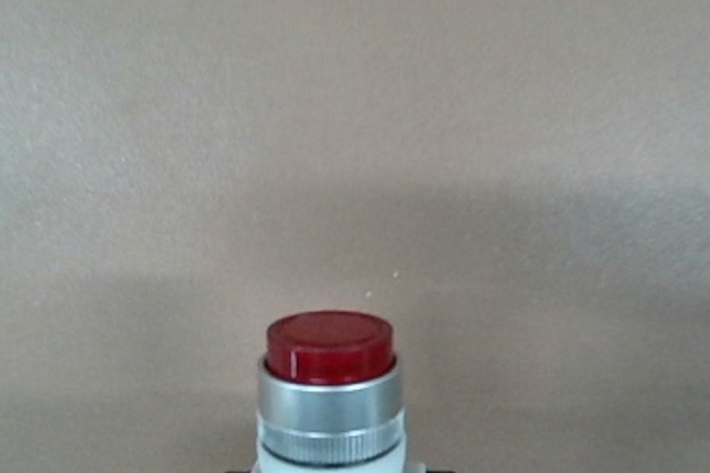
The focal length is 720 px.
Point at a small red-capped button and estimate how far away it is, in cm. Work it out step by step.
Position in the image: (323, 345)
Edge pixels: (267, 347), (392, 347)
Size in the image = 392 - 267 = 125 px
Actual size ≈ 2.4 cm
Distance from the camera = focal length * actual size / size in the image = 720 * 2.4 / 125 = 13.8 cm
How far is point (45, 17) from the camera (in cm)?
19.4
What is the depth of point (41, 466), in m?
0.21
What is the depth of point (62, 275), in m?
0.20
